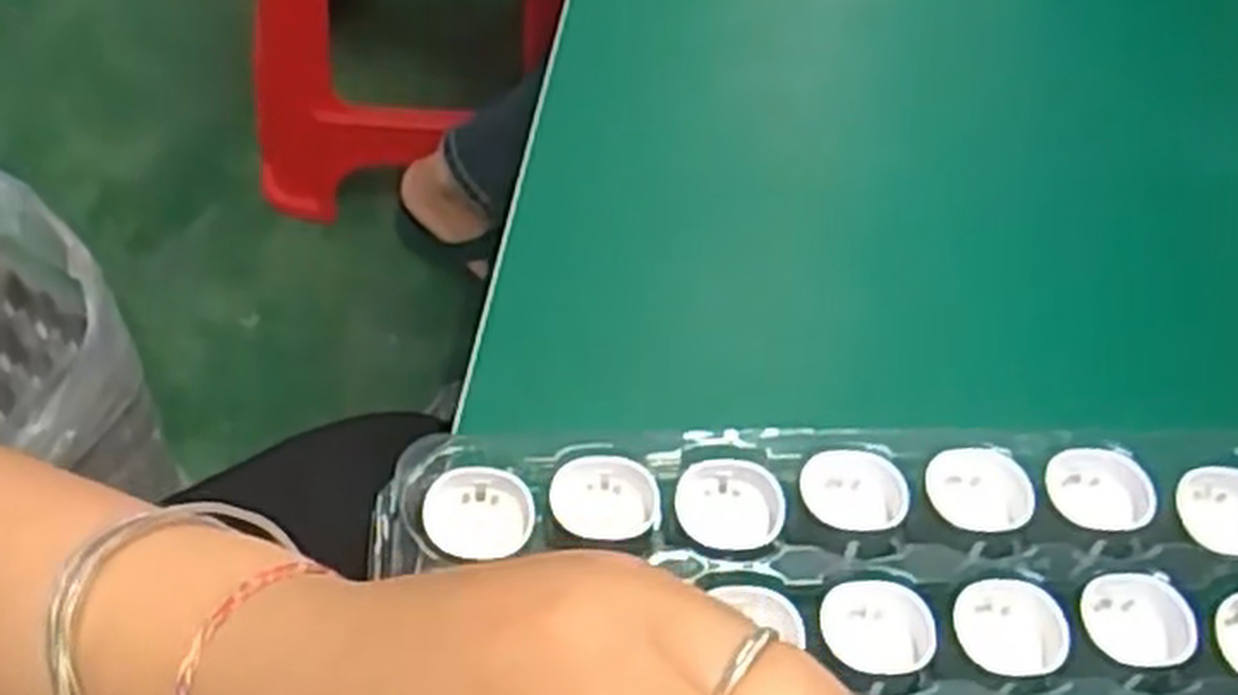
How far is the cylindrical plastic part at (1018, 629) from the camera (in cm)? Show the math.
Edge pixels: (954, 629), (1069, 629)
True size ≈ 3.2 cm
Apparent size = 1069 − 954 = 115 px
Focal length ≈ 1180 px
Distance from the camera = focal length × true size / apparent size = 1180 × 3.2 / 115 = 32.8 cm
